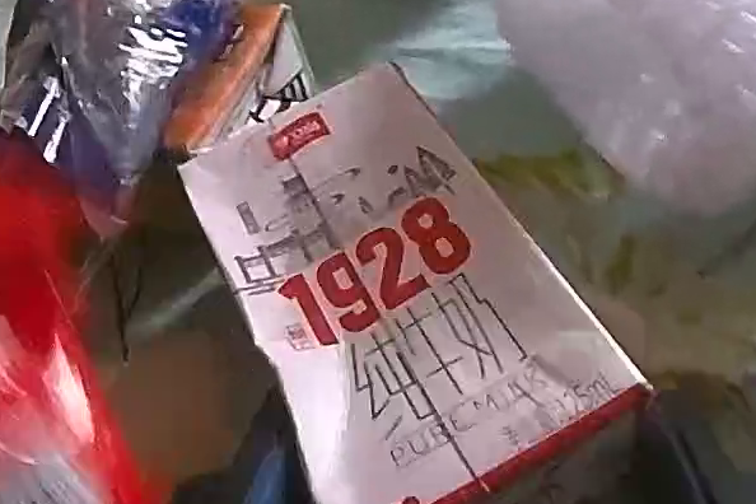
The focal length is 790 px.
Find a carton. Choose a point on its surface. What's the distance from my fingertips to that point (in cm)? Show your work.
Where the fingertips would meet: pixel (478, 422), depth ≈ 12.9 cm
Carton: pixel (420, 312), depth ≈ 11.1 cm
Forward = object depth - fingertip depth = 11.1 - 12.9 = -1.8 cm
Right of the fingertips ≈ -0.8 cm
Down from the fingertips ≈ -2.1 cm
Total distance = √(forward² + right² + down²) = √((-1.8)² + (-0.8)² + (-2.1)²) = 2.9 cm
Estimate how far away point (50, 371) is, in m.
0.101
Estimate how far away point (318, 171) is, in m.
0.134
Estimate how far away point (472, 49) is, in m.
0.194
